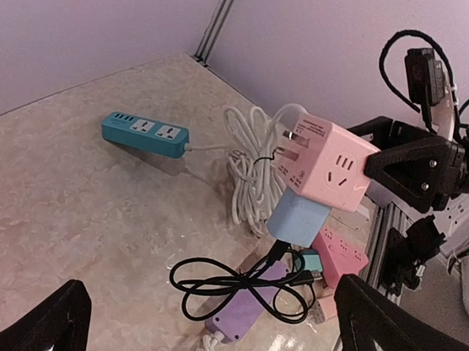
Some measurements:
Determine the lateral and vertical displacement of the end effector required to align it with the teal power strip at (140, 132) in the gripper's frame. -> left by 111 mm and down by 102 mm
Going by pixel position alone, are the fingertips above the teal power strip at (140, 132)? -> no
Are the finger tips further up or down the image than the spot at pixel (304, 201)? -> down
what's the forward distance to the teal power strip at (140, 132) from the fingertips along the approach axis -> 390 mm
